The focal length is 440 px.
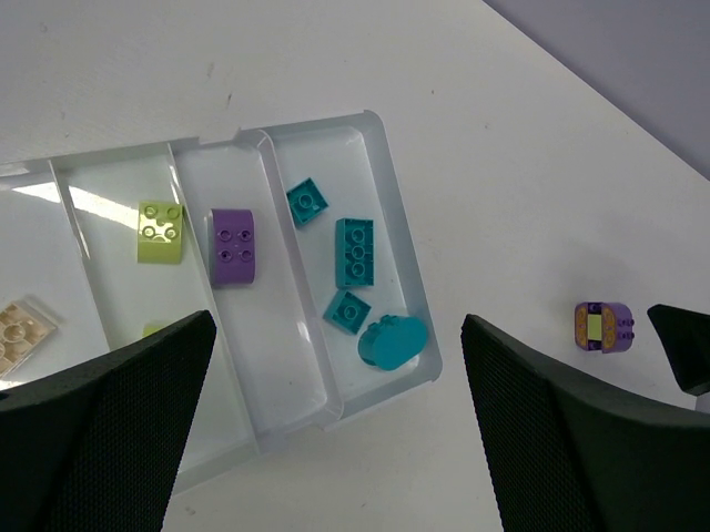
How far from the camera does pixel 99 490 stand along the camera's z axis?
82mm

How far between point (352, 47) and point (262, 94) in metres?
0.114

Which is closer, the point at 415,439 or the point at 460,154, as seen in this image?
the point at 415,439

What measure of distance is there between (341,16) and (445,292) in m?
0.308

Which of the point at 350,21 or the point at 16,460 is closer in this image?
the point at 16,460

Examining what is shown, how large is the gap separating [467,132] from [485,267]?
0.518 ft

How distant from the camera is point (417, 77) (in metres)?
0.474

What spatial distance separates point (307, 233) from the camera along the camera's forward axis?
41.4 centimetres

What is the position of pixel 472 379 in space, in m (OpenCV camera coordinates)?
(0.038, 0.036, 0.139)

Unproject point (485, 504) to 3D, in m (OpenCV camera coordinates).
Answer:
(0.151, 0.270, 0.493)

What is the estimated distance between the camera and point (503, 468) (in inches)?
4.38

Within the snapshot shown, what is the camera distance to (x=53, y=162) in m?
0.312

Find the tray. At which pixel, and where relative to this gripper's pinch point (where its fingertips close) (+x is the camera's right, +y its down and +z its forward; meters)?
[413, 277], offset (0.065, -0.009, 0.284)

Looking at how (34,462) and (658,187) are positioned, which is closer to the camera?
(34,462)

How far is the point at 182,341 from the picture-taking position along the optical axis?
0.123 metres

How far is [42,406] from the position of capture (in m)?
0.070

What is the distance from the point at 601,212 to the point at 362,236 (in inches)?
15.01

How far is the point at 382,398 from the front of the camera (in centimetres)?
40.9
